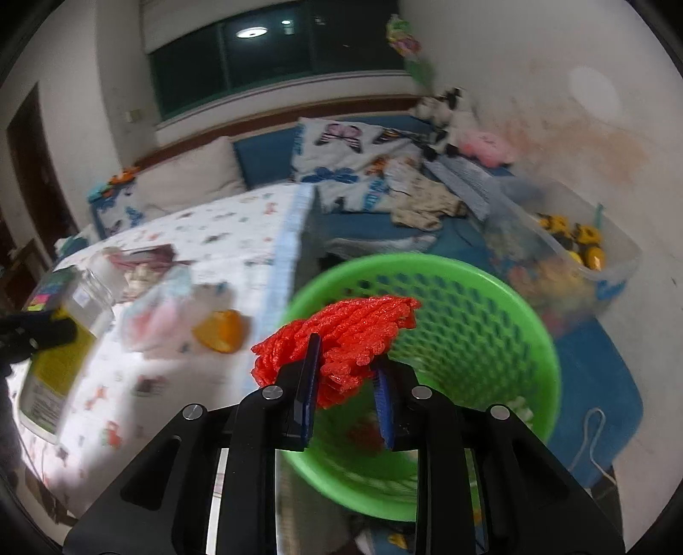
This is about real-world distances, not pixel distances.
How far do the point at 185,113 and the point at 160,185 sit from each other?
1.009m

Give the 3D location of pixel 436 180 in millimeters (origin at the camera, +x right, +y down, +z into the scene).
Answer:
(407, -417, 1059)

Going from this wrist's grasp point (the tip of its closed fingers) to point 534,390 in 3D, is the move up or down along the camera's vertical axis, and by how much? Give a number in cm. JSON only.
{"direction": "down", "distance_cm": 7.3}

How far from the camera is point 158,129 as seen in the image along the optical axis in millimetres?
1509

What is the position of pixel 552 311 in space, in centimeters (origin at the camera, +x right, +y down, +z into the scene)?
(46.6, 8.1, 44.8)

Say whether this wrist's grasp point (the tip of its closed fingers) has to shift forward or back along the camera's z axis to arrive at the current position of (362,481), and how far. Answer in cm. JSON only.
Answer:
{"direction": "forward", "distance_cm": 3.8}

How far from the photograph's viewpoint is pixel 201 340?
0.773 ft

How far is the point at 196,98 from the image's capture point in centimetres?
151.7

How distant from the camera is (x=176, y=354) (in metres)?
0.241

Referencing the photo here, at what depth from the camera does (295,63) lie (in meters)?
1.476

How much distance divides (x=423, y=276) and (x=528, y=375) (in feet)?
0.551

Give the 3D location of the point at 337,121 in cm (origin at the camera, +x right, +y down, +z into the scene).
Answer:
(-2.6, -69.8, 105.3)

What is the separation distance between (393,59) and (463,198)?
1498mm

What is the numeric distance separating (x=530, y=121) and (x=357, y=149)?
74.0cm

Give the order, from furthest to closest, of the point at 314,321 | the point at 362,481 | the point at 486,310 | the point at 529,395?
the point at 486,310, the point at 529,395, the point at 362,481, the point at 314,321

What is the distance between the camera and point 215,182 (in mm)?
1076

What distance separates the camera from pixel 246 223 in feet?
1.476

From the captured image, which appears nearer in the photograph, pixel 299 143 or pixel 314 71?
pixel 299 143

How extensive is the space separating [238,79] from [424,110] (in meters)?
1.465

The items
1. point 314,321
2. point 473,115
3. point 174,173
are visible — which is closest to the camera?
point 314,321

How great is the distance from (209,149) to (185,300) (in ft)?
3.733

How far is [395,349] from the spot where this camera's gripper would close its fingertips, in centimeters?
28.2

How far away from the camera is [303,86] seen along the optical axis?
4.945ft

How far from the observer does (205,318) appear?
25.6cm

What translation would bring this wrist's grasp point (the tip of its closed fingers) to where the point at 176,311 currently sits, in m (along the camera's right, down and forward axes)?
(-0.166, -0.001, 0.091)

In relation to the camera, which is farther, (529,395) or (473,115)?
(473,115)
